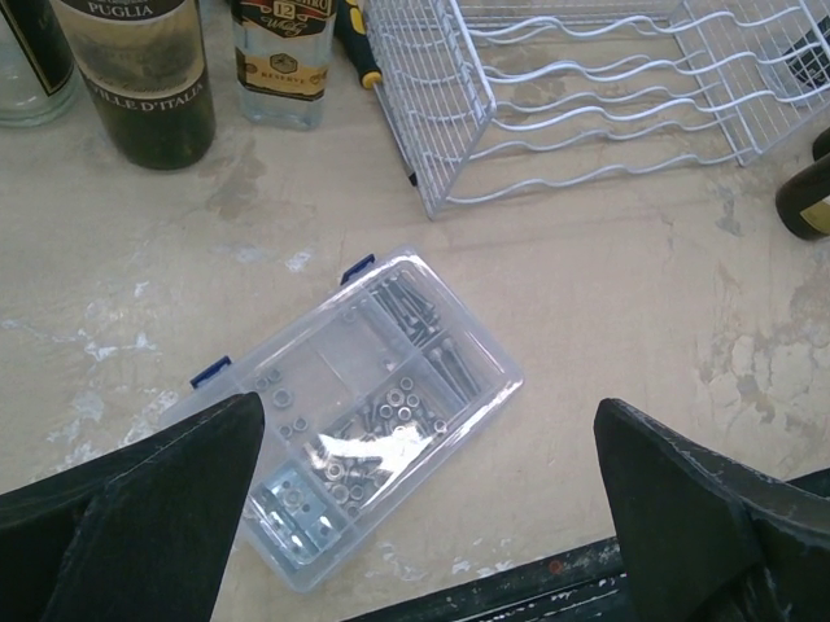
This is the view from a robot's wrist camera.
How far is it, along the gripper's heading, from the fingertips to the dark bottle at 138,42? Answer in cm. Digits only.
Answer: 22.2
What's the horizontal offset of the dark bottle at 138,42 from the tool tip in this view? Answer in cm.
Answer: 16.2 left
